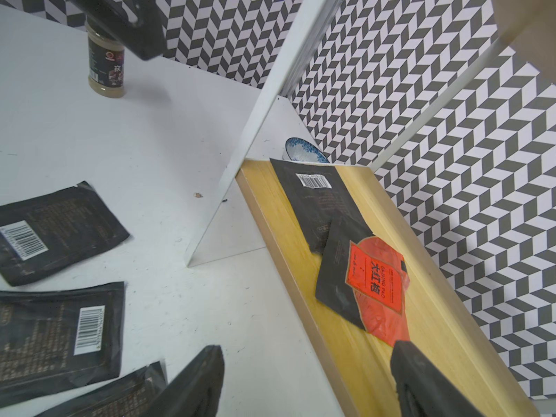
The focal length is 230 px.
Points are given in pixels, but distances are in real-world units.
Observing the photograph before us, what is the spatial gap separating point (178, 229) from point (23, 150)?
0.580 feet

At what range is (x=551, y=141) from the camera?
13.33 inches

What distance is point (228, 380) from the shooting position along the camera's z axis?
0.24m

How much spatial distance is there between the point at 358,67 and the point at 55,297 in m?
0.66

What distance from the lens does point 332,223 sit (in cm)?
18.2

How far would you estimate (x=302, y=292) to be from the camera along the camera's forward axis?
0.14 metres

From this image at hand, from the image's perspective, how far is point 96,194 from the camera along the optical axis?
285 mm

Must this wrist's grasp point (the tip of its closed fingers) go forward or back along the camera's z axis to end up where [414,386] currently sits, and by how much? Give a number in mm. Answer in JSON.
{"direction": "back", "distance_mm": 28}

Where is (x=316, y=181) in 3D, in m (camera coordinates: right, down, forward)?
(0.036, -0.023, 0.213)

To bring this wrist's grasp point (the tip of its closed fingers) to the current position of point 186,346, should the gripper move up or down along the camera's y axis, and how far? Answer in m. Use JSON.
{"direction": "down", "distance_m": 0.078}

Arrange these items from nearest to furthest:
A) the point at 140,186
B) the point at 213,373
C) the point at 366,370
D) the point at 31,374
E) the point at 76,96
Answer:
1. the point at 213,373
2. the point at 366,370
3. the point at 31,374
4. the point at 140,186
5. the point at 76,96

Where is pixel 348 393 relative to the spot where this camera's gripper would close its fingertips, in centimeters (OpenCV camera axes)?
(2.5, 3.5, 2.3)

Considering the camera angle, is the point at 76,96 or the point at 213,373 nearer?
the point at 213,373

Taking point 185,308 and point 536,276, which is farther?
point 536,276

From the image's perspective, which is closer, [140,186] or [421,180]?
[140,186]

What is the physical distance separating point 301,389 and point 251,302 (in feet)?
0.37

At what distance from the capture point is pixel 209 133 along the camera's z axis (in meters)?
0.46

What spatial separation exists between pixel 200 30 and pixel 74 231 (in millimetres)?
474

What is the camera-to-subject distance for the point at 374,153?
55.7cm

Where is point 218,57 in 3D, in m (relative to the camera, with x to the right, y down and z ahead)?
(-0.144, -0.343, 0.591)

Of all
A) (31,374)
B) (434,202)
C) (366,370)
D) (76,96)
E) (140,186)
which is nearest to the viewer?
(366,370)

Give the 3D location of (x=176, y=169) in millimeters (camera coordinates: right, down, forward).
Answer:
(-154, -54, 368)

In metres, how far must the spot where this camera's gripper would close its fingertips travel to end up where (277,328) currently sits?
0.23

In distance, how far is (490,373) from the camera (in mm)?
182

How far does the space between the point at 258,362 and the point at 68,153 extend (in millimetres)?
325

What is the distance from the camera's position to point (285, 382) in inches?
10.48

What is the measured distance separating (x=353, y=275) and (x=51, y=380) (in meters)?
0.24
